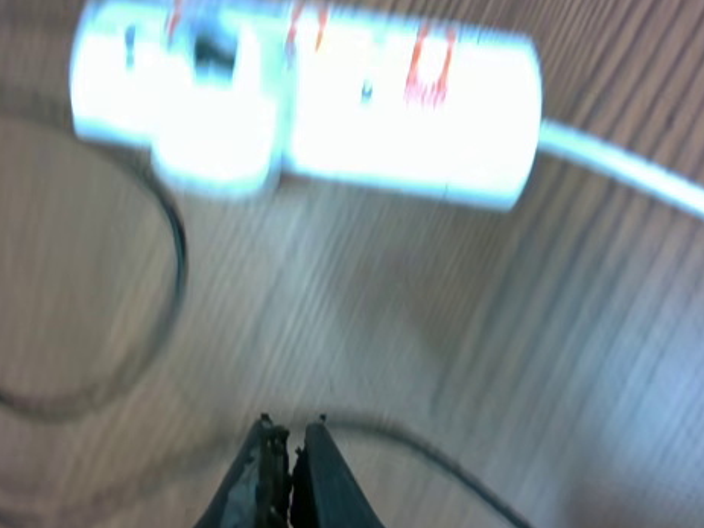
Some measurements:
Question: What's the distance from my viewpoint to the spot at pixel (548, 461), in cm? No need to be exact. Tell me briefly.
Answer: Seen from the camera, the spot at pixel (548, 461) lies at a depth of 25 cm.

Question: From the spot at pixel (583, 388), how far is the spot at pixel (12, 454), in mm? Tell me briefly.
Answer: distance from the spot at pixel (583, 388) to the spot at pixel (12, 454) is roughly 308 mm

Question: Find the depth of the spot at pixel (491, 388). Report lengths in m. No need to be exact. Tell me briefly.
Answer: Measured from the camera, the spot at pixel (491, 388) is 0.25 m away.

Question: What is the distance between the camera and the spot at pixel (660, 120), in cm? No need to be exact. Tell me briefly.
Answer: The spot at pixel (660, 120) appears at a camera distance of 23 cm.

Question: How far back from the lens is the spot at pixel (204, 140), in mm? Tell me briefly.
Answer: The distance between the lens and the spot at pixel (204, 140) is 189 mm.

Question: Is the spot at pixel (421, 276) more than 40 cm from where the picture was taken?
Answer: No

